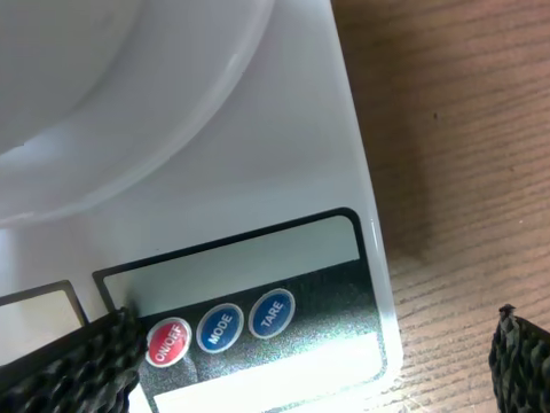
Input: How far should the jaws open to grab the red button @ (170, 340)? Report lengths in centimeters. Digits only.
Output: 1.1
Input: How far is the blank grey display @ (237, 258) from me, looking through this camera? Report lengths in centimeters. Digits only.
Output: 9.6
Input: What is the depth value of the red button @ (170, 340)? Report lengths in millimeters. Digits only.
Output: 98
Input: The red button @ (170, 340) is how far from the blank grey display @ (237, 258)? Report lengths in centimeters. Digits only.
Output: 2.9
